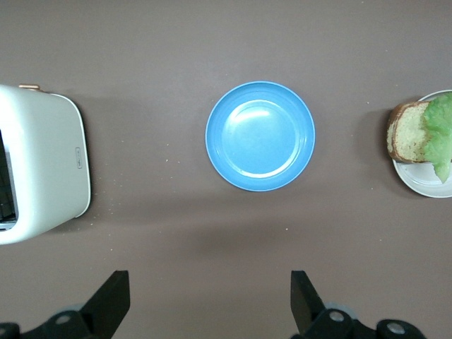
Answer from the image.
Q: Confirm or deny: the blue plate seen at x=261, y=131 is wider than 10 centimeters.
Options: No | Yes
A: Yes
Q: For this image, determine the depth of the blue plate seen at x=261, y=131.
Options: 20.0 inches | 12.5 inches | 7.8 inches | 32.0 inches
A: 20.0 inches
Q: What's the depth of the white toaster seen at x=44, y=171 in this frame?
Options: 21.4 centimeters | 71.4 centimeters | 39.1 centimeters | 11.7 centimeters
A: 39.1 centimeters
